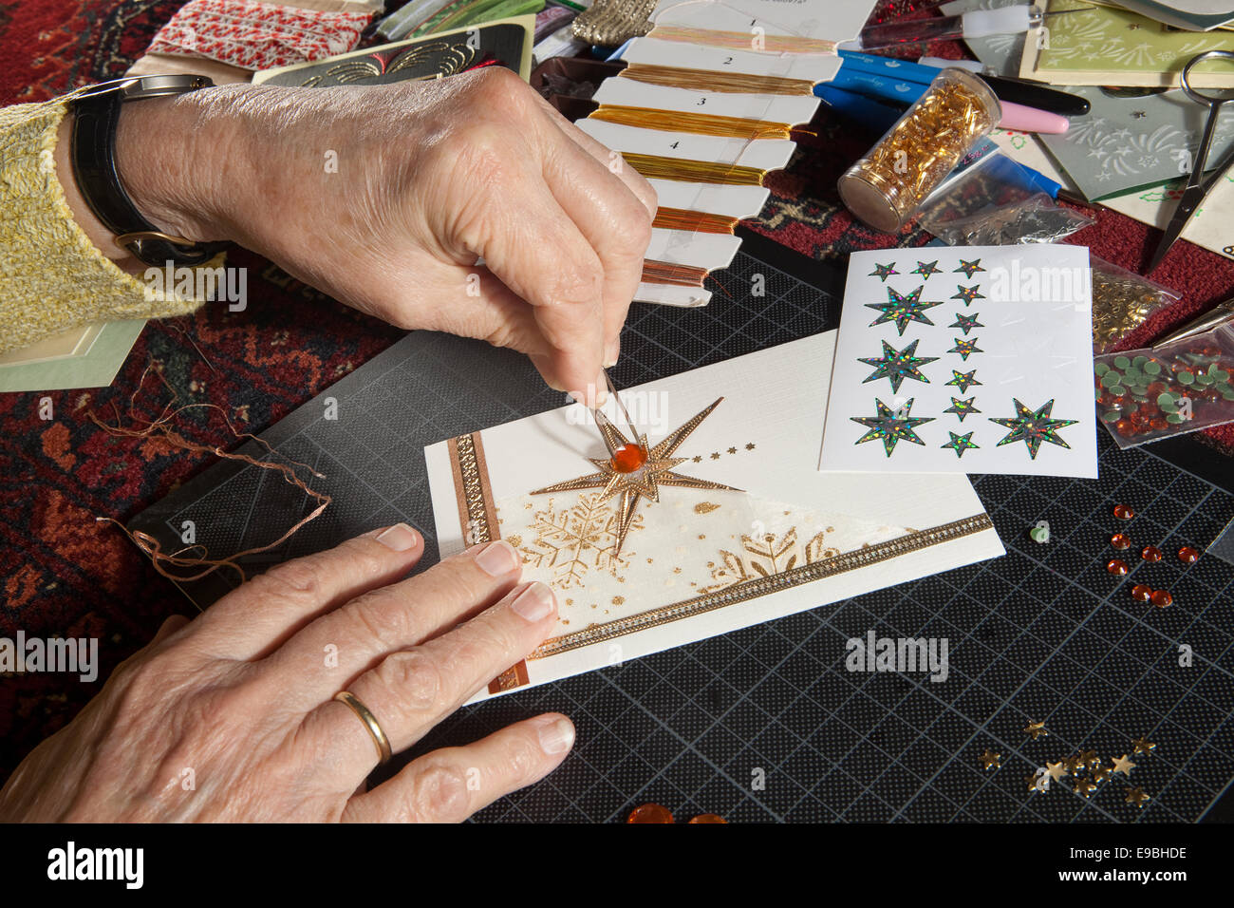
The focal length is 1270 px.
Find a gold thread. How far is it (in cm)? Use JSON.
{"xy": [689, 122], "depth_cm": 55.4}
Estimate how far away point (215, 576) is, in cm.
44.8
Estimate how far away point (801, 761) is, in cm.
39.2
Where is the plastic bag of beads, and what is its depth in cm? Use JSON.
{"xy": [999, 208], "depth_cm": 51.7}
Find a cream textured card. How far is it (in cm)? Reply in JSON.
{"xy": [698, 529], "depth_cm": 44.3}
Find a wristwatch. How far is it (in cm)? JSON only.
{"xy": [107, 177], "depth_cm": 44.3}
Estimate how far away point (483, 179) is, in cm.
38.6
